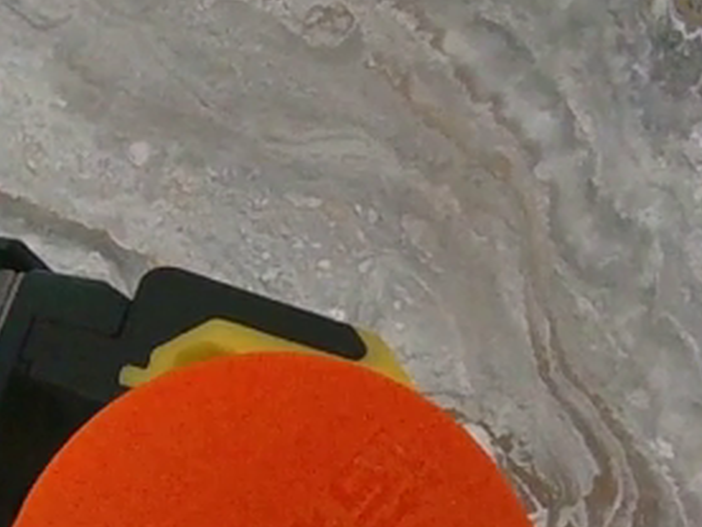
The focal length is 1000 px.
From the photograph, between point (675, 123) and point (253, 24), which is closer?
point (675, 123)

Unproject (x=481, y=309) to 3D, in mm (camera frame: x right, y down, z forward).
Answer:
(41, 14, 319)

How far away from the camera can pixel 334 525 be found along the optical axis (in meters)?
0.08

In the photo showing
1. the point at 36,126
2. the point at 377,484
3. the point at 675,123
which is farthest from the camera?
the point at 36,126

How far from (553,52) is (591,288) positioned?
76 millimetres

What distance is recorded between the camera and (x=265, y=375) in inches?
3.28

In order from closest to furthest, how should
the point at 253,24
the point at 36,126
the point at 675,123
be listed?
1. the point at 675,123
2. the point at 253,24
3. the point at 36,126

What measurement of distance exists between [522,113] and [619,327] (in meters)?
0.07

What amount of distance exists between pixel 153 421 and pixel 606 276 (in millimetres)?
239

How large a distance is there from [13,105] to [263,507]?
1.295 feet

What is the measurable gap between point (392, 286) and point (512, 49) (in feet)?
0.28

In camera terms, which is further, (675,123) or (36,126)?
(36,126)

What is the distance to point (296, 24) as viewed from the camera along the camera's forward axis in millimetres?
368

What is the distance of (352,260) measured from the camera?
1.125ft

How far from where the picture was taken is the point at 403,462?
0.08 m

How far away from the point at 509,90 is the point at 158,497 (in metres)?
0.27

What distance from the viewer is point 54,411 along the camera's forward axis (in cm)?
16.3

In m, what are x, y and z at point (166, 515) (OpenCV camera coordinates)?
(-0.015, 0.020, 0.078)

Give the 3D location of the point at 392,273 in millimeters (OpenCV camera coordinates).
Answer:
(13, 3, 335)

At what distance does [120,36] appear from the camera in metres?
0.41

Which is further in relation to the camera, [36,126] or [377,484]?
[36,126]

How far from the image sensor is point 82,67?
41.7cm

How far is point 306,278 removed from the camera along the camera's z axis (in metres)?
0.35
